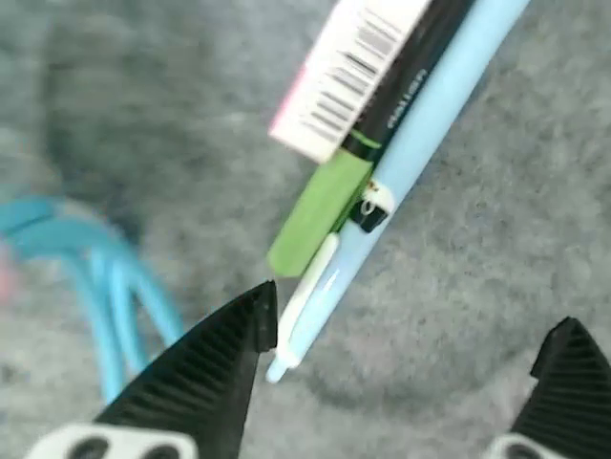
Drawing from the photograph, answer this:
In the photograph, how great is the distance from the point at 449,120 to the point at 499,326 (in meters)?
0.074

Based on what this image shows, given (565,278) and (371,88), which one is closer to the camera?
(371,88)

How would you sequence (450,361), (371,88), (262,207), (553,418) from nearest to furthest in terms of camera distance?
(553,418) → (371,88) → (262,207) → (450,361)

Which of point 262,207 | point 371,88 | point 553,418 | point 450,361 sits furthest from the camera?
point 450,361

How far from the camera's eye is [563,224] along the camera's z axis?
0.130 meters

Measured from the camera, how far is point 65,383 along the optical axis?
0.162 metres

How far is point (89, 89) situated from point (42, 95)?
1.4 centimetres

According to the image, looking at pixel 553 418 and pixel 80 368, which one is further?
pixel 80 368

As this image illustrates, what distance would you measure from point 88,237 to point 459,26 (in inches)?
4.30

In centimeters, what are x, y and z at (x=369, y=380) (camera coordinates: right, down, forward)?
(2.0, 5.4, 15.6)

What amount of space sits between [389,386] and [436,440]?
0.033 meters

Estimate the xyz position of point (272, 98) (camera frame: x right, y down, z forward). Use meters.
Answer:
(-0.012, -0.036, 0.119)

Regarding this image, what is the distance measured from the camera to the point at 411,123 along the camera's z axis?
0.112 meters

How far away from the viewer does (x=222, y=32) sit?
113mm

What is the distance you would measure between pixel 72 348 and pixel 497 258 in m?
0.150

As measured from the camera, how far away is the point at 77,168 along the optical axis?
129 millimetres

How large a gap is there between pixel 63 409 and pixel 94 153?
10.6 cm

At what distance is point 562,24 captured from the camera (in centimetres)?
11.0

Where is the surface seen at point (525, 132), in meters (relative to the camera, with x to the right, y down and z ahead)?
(0.059, -0.027, 0.120)

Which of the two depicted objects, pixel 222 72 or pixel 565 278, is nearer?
pixel 222 72

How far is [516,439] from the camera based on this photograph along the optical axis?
7.5 centimetres

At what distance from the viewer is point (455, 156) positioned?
12.4 cm

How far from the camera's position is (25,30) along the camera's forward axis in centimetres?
11.4
